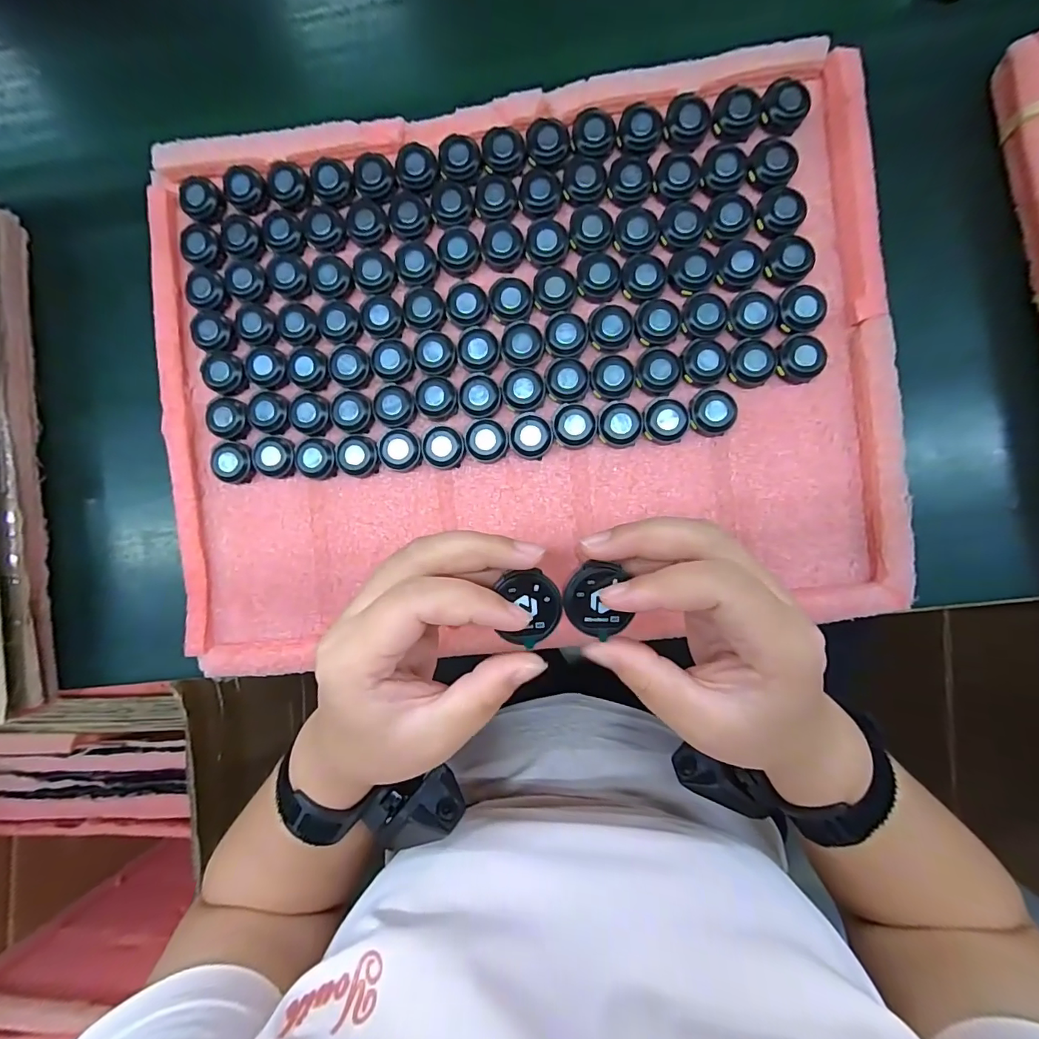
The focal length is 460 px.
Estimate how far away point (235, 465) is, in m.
0.324
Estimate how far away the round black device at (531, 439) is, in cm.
31.5
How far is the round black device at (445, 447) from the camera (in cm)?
31.9
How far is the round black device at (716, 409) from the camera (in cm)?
30.6
